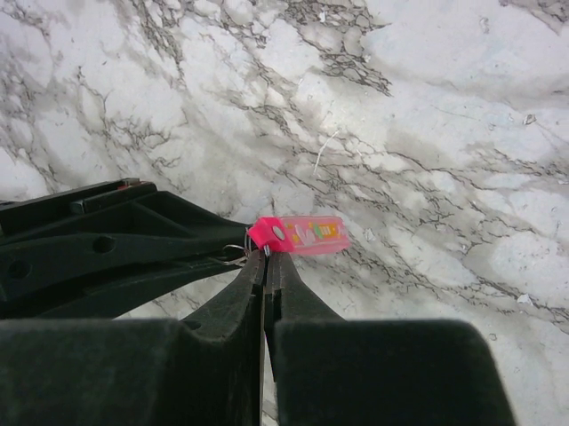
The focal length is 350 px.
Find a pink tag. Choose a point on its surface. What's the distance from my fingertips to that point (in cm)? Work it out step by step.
Where the fingertips would meet: at (270, 257), depth ~ 14.9 cm
Pink tag: at (295, 234), depth ~ 15.8 cm
Forward = object depth - fingertip depth = 15.8 - 14.9 = 0.9 cm
Right of the fingertips ~ 1.1 cm
Down from the fingertips ~ -0.9 cm
Distance = sqrt(forward**2 + right**2 + down**2) = sqrt(0.9**2 + 1.1**2 + (-0.9)**2) = 1.7 cm
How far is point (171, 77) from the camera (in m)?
0.35
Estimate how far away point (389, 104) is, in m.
0.28
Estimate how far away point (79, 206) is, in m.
0.18
